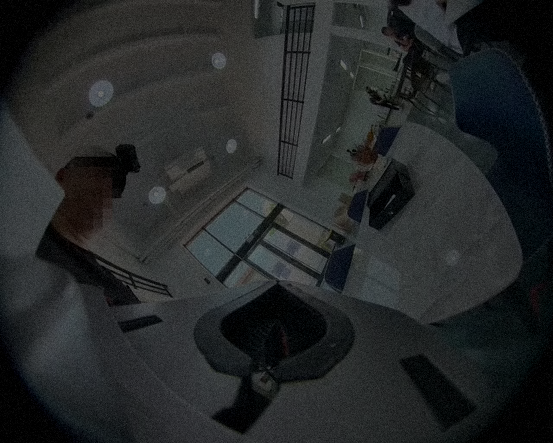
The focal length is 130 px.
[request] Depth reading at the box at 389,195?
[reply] roughly 49 centimeters
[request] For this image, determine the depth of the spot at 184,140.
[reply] roughly 314 centimeters
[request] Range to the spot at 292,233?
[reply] roughly 430 centimeters
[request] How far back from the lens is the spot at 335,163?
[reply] roughly 565 centimeters
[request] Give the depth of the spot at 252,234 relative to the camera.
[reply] roughly 418 centimeters
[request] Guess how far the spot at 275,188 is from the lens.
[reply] roughly 507 centimeters
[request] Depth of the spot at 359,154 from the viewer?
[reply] roughly 84 centimeters
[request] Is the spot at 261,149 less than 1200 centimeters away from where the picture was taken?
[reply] yep
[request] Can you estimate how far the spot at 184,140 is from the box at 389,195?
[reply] roughly 482 centimeters
